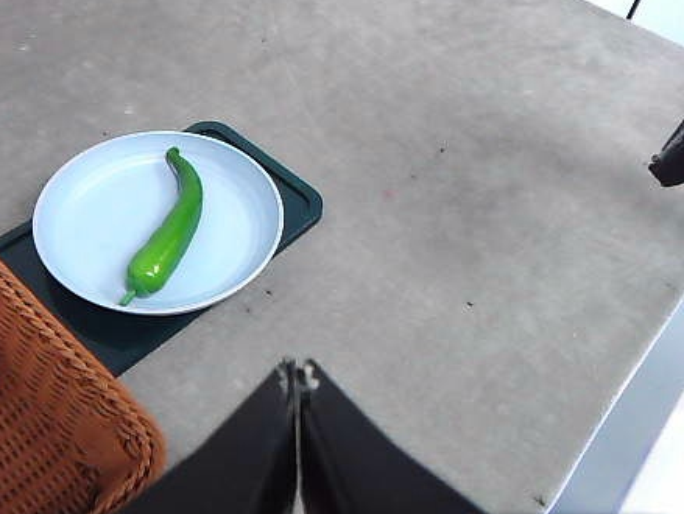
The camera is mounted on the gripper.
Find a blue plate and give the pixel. (84, 201)
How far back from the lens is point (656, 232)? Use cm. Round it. 68 cm
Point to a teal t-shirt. No teal t-shirt visible
